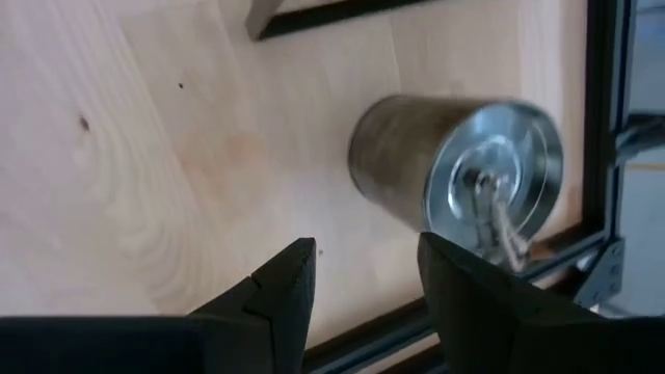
The TCP must translate sideways to align with the silver cup @ <452, 170>, by 0.041 metres right.
Counting only the direction the gripper points, the silver cup @ <452, 170> is ahead of the jaw tips by 0.047 metres.
From the hand camera's perspective, the silver cup @ <452, 170> is offset from the gripper centerline by 0.011 metres up.
